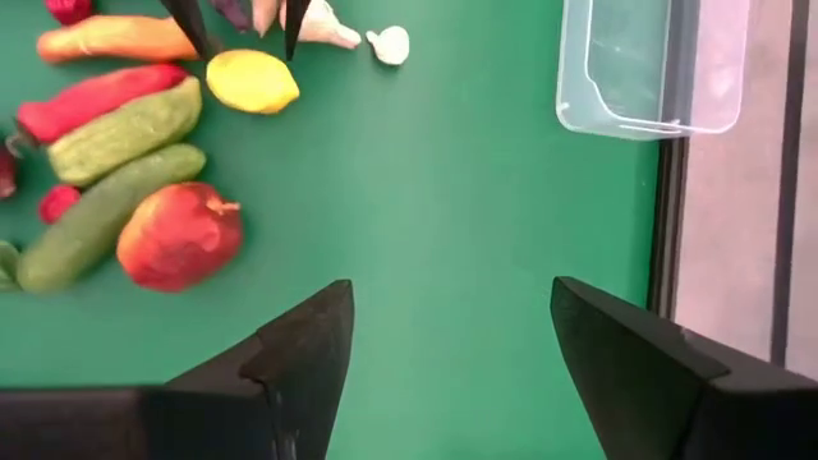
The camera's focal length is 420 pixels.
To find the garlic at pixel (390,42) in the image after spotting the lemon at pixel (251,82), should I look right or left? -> right
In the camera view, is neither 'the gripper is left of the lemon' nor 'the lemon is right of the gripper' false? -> no
